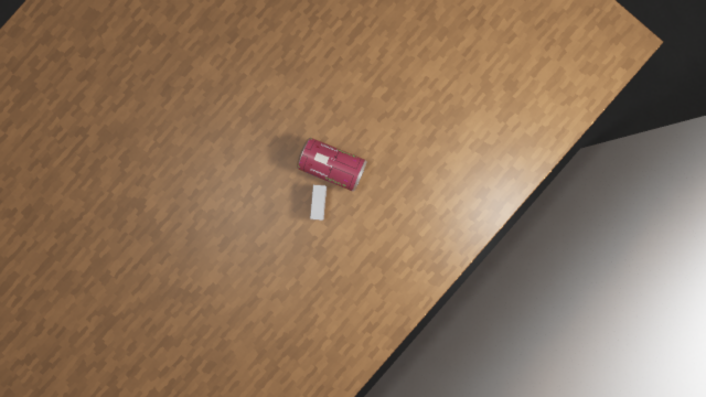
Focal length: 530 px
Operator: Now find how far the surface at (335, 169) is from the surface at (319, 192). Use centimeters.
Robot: 5.8 centimeters
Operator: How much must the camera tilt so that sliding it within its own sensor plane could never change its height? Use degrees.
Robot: 1 deg
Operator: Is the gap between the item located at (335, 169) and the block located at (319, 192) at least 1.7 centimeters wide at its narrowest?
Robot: nope
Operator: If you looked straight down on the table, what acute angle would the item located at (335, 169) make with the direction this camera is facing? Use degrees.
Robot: 65 deg
